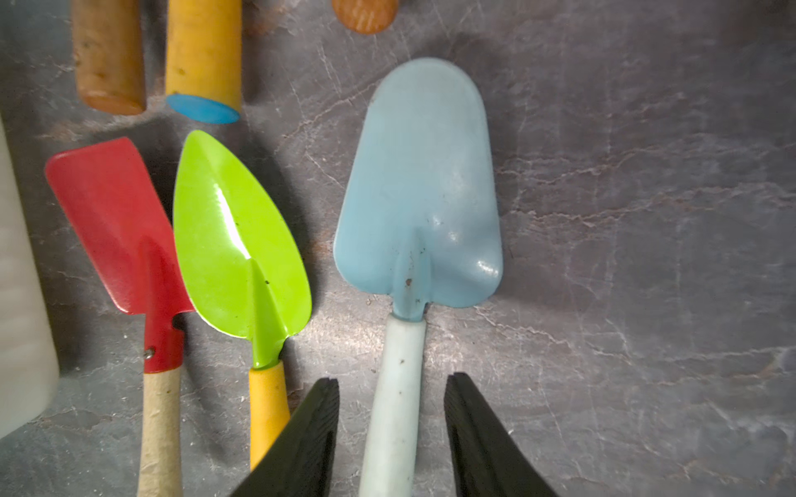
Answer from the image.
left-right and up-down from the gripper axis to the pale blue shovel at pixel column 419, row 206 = 0.9 centimeters to the right, 5.2 centimeters up
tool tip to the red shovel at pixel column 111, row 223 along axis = 8.2 centimeters
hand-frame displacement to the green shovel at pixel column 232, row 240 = 8.3 centimeters to the left, 2.5 centimeters up, 6.5 centimeters forward
